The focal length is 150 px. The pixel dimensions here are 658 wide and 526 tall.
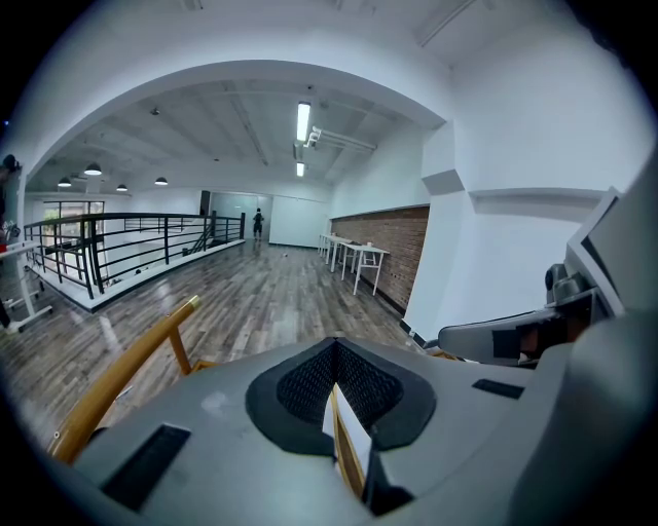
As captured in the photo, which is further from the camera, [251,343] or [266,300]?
[266,300]

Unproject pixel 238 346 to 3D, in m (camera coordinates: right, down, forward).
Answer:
(-0.741, 0.663, 1.026)

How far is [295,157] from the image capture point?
3.566m

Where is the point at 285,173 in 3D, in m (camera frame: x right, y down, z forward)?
(-1.655, -3.163, 4.915)

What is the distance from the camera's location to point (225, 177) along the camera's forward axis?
4316 millimetres

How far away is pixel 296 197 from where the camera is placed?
5222 mm

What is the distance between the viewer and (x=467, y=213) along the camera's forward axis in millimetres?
1015

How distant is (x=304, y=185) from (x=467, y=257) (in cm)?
538.5

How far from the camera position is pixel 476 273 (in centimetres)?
103.1

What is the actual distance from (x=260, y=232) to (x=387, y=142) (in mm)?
4611

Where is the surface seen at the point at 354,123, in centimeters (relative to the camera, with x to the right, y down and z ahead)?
(42.1, -268.4, 239.2)

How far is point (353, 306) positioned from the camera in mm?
2010

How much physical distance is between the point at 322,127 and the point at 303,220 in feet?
10.460

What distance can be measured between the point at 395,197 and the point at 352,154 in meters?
2.353

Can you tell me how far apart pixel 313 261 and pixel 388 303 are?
2502 millimetres

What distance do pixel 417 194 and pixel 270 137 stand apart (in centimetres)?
392.4

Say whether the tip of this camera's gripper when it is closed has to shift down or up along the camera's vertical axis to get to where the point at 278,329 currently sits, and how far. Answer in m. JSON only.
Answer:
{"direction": "down", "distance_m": 0.570}

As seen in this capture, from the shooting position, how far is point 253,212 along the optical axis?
4974 millimetres

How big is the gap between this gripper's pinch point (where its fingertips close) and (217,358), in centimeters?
128.5

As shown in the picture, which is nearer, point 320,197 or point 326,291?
point 326,291

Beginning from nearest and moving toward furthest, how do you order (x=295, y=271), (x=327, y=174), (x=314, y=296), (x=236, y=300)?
1. (x=236, y=300)
2. (x=314, y=296)
3. (x=295, y=271)
4. (x=327, y=174)

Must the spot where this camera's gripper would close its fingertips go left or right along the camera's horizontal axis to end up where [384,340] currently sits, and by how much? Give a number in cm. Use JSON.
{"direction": "right", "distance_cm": 49.1}

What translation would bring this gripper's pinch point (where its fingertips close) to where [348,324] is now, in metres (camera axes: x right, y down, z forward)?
(0.160, 0.607, 1.485)

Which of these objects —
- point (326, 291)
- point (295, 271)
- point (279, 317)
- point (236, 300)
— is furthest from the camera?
point (295, 271)

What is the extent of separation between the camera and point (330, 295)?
226.5 cm

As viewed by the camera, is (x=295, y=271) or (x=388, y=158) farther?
(x=295, y=271)

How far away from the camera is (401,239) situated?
6.884 feet
